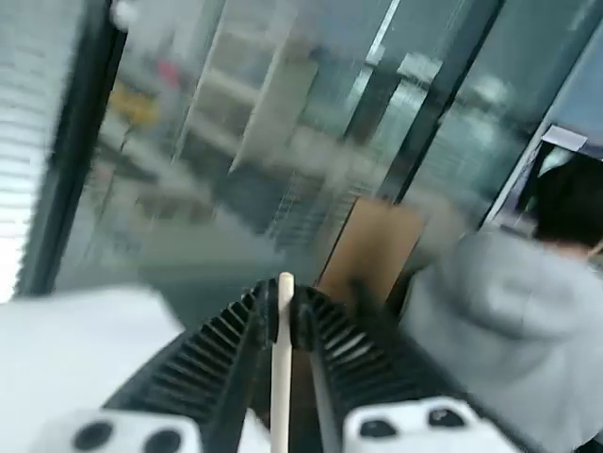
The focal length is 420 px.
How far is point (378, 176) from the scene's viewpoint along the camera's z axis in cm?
114.7

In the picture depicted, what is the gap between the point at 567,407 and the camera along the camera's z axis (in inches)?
27.59

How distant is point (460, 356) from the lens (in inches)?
31.00

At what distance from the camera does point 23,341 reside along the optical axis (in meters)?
0.534

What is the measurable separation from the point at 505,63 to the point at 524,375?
37.57 inches

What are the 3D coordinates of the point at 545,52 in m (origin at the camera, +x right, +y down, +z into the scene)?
(0.779, -0.575, 1.407)

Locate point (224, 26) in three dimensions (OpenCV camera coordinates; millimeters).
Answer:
(-130, -306, 653)

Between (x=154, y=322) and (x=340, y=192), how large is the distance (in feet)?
1.851

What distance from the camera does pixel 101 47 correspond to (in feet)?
1.733

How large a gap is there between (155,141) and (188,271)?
288 mm

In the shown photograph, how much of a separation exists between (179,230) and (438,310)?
52.0 cm

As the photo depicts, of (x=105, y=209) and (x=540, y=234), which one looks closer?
(x=105, y=209)

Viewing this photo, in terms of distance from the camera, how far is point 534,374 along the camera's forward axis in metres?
0.715

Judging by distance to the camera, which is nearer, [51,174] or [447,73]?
[51,174]

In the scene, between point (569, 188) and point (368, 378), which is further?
point (569, 188)

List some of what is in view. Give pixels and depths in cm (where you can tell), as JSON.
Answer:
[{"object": "chopstick", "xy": [281, 377]}, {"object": "cardboard box", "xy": [373, 246], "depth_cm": 117.2}]

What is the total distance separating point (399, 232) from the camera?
122.4cm

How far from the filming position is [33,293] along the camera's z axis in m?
0.610
